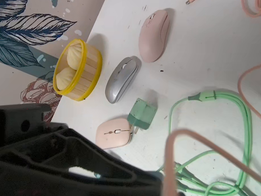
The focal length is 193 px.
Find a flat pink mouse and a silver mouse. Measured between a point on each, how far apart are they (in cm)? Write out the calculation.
Flat pink mouse: at (113, 133), depth ≈ 40.3 cm
Silver mouse: at (121, 78), depth ≈ 43.9 cm
Gap in the image plane ≈ 10.9 cm
Depth gap = 43.9 - 40.3 = 3.6 cm
Straight-line distance = sqrt(gap in the image plane^2 + depth gap^2) = sqrt(10.9^2 + 3.6^2) = 11.5 cm
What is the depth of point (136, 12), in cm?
51.2
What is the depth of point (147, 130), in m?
0.375
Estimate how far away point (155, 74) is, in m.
0.403
